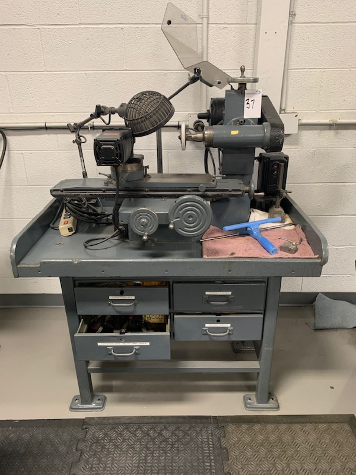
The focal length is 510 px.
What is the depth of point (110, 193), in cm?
184.5
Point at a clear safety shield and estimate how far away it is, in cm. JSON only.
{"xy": [189, 45], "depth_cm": 207.1}
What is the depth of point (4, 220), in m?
2.688
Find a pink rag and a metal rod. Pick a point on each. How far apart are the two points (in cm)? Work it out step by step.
Pink rag: at (254, 245), depth ≈ 187.6 cm
Metal rod: at (244, 235), depth ≈ 196.7 cm
Gap across the image ≈ 4.5 cm
Depth gap = 196.7 - 187.6 = 9.1 cm
Distance = √(gap across the image² + depth gap²) = √(4.5² + 9.1²) = 10.2 cm
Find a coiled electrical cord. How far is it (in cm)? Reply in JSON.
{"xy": [83, 211], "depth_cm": 203.4}
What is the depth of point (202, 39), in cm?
229.7
